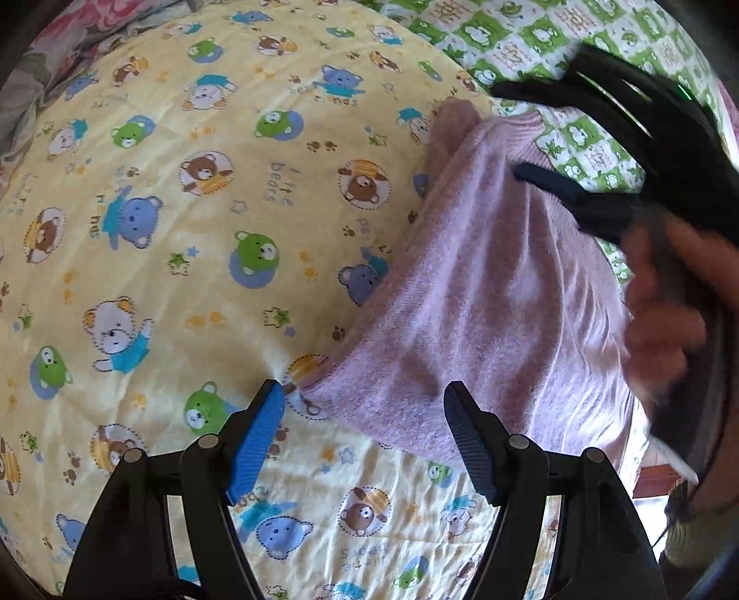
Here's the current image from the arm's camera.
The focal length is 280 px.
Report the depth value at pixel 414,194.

approx. 0.16 metres

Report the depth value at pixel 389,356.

approx. 0.12 metres

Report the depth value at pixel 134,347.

approx. 0.09 metres

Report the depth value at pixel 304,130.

approx. 0.14 metres

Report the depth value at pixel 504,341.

approx. 0.16 metres

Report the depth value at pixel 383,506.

approx. 0.12 metres

